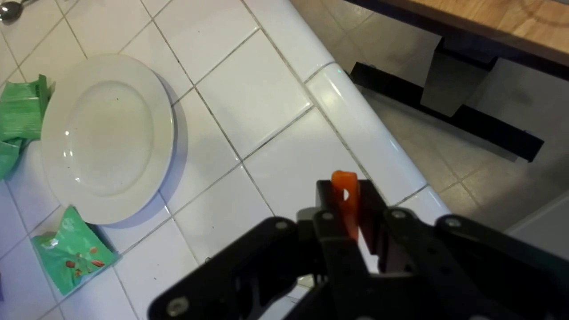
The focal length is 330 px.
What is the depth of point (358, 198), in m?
0.160
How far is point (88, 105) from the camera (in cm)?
42.4
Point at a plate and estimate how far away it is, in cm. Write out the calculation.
Pixel: (107, 130)
Edges: (107, 55), (107, 223)
Apparent span = 223 - 55 = 168 px
True span ~ 20.8 cm
Distance from the camera = focal length * true span / apparent span = 330 * 20.8 / 168 = 40.9 cm
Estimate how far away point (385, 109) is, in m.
1.294
